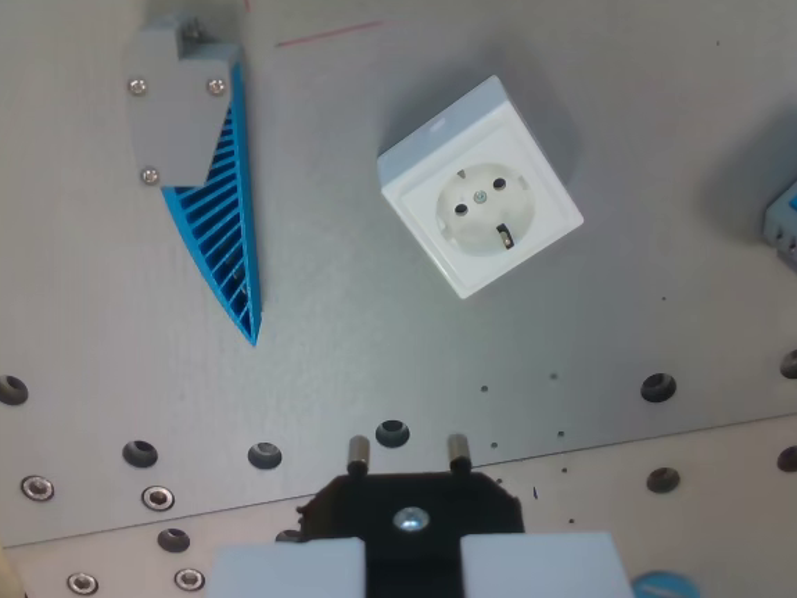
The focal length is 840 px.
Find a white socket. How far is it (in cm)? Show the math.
Pixel: (470, 183)
Edge pixels: (430, 120), (520, 262)
Span in pixels = sqrt((520 - 430)^2 + (262 - 120)^2) = 168 px
Real span ≈ 7.2 cm
Depth = focal length * real span / span in pixels = 840 * 7.2 / 168 = 36.0 cm
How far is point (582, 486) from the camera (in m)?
0.46
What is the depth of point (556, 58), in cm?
35.9
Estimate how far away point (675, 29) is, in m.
0.36
